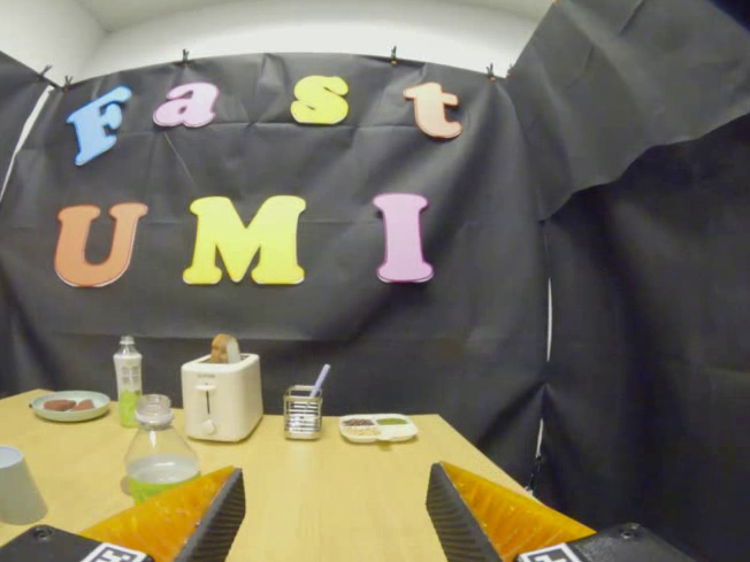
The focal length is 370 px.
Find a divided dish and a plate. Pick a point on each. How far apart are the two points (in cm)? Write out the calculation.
Divided dish: pixel (377, 428), depth ≈ 74.3 cm
Plate: pixel (71, 406), depth ≈ 69.2 cm
Gap across the image ≈ 72.3 cm
Depth gap = 74.3 - 69.2 = 5.1 cm
Distance = sqrt(gap across the image^2 + depth gap^2) = sqrt(72.3^2 + 5.1^2) = 72.5 cm
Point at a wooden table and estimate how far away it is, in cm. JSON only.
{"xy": [331, 557], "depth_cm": 31.7}
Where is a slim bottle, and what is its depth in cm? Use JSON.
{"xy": [128, 382], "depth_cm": 69.3}
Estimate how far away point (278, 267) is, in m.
1.000
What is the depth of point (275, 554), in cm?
31.9
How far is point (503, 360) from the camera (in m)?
0.990
